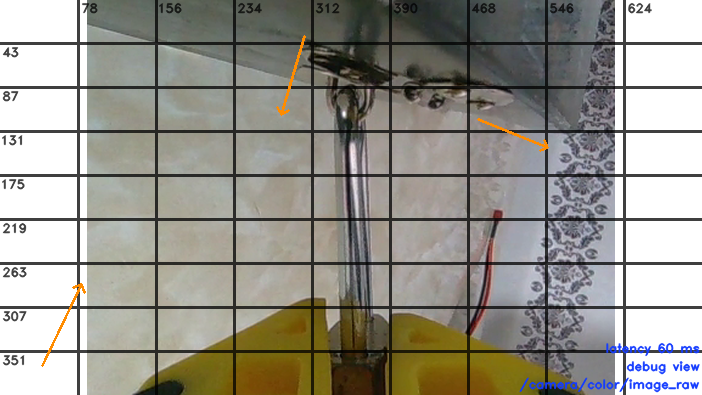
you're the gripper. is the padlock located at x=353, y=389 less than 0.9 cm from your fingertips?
nope
